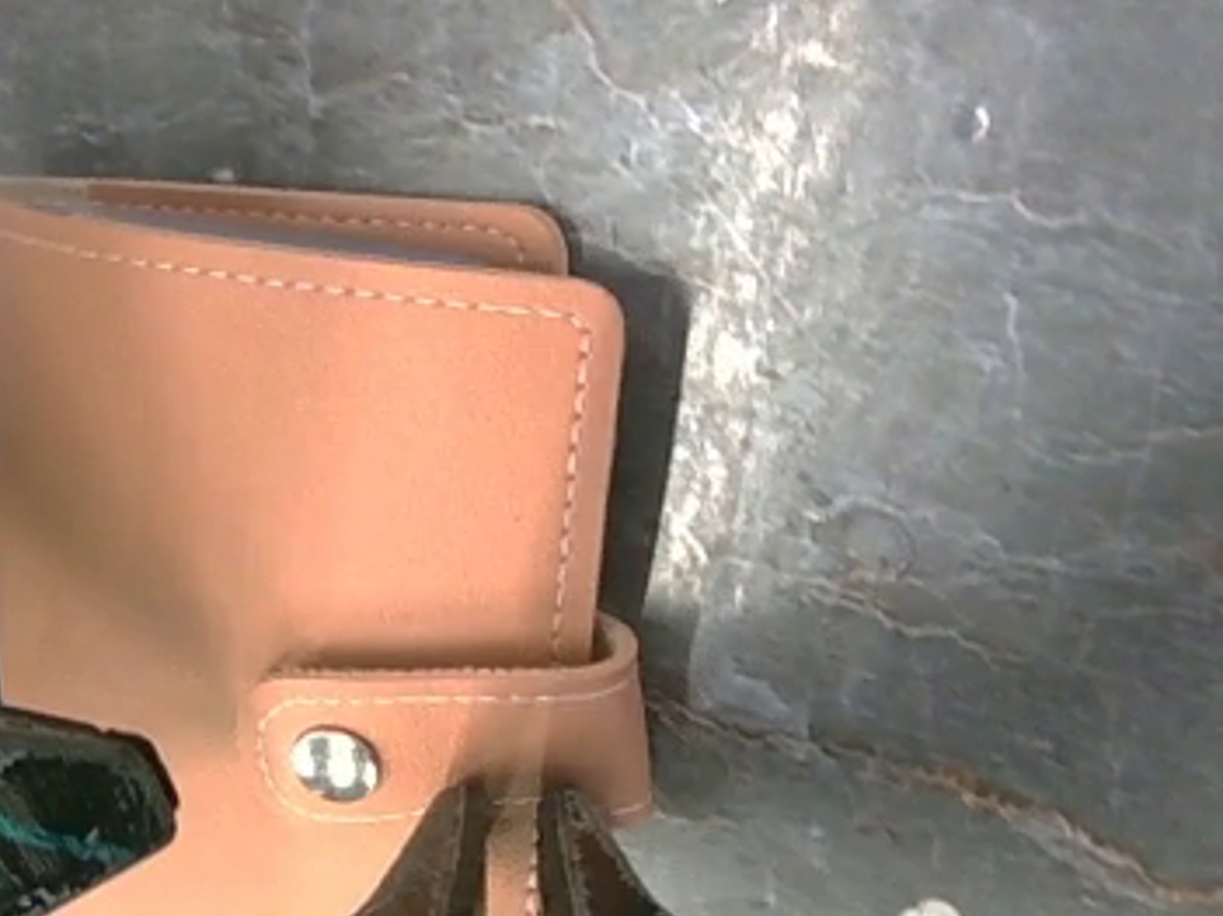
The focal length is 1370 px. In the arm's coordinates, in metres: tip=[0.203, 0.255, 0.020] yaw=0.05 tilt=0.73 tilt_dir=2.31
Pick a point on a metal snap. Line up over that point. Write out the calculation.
Metal snap: pixel (336, 764)
Where the gripper would land: (554, 780)
Error right in the image ~ -0.016 m
Error up in the image ~ 0.007 m
Image right, in the arm's axes = (cos(yaw), sin(yaw)) = (cos(0.05), sin(0.05)) = (0.999, 0.050)
Image up, in the arm's axes = (-sin(yaw), cos(yaw)) = (-0.050, 0.999)
Move = error right * image right + error up * image up = -0.016 * (0.999, 0.050) + 0.007 * (-0.050, 0.999) = (-0.016, 0.006) m
New position = tip + move = (0.203, 0.255) + (-0.016, 0.006) = (0.187, 0.261) m
Distance to move = sqrt((-0.016)**2 + 0.006**2) = 0.017 m
Lined up already (within 0.02 m)? 0.017 < 0.02, so yes
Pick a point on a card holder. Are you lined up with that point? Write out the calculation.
Card holder: pixel (297, 433)
Where the gripper would land: (554, 780)
Error right in the image ~ -0.018 m
Error up in the image ~ 0.042 m
Image right, in the arm's axes = (cos(yaw), sin(yaw)) = (cos(0.05), sin(0.05)) = (0.999, 0.050)
Image up, in the arm's axes = (-sin(yaw), cos(yaw)) = (-0.050, 0.999)
Move = error right * image right + error up * image up = -0.018 * (0.999, 0.050) + 0.042 * (-0.050, 0.999) = (-0.020, 0.041) m
New position = tip + move = (0.203, 0.255) + (-0.020, 0.041) = (0.183, 0.296) m
Distance to move = sqrt((-0.020)**2 + 0.041**2) = 0.046 m
Lined up (within 0.02 m)? 0.046 >= 0.02, so no
